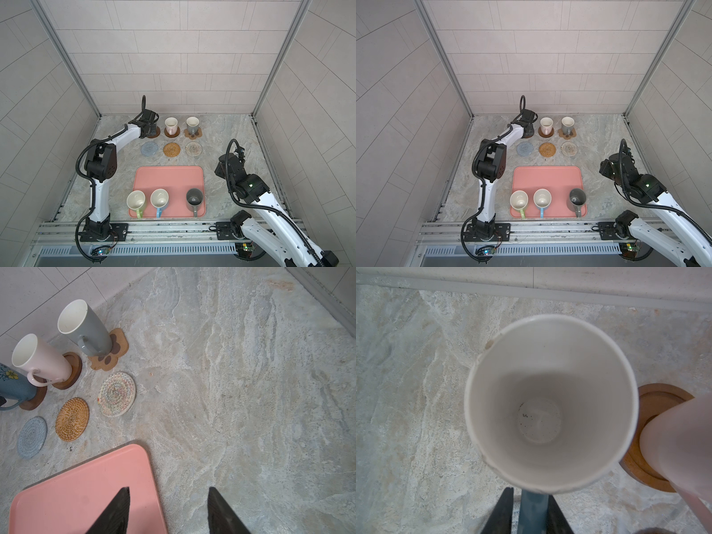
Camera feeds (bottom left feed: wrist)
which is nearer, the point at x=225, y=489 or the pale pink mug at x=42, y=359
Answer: the point at x=225, y=489
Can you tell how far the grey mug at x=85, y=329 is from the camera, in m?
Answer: 0.307 m
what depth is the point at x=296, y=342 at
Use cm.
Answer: 29.7 cm
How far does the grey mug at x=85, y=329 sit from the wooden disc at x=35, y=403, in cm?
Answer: 29.0 cm
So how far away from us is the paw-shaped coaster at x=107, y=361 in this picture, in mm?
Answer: 387 mm
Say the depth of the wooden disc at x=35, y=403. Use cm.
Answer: 40.9 cm
